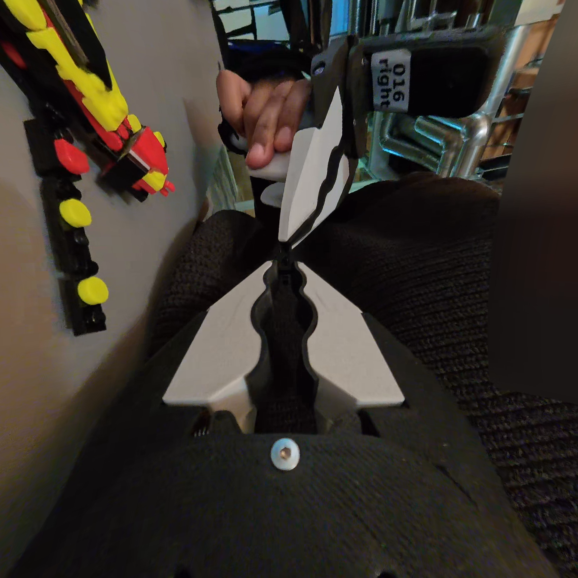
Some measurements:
lens-to-pixel (x=457, y=139) distance (mm) ... 2280
viewer distance to pixel (x=60, y=82) (mm) ... 71
pixel (x=278, y=91) depth value (mm) ... 164
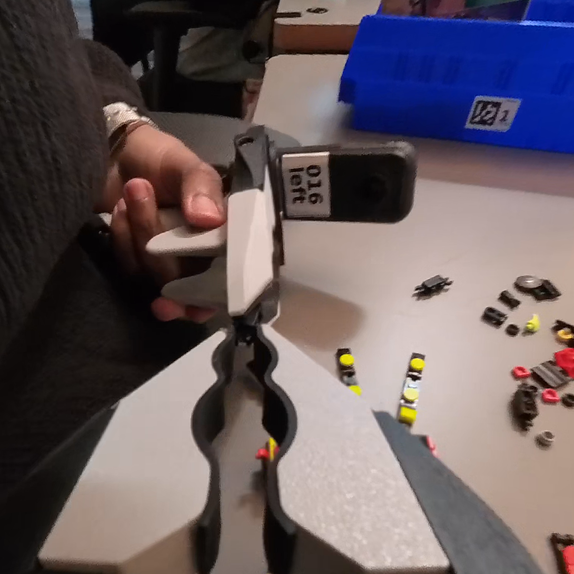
lens-to-pixel (x=63, y=94) distance (mm) ... 149
viewer distance to pixel (x=462, y=560) (mm) ... 61
pixel (x=384, y=504) depth value (mm) ... 69
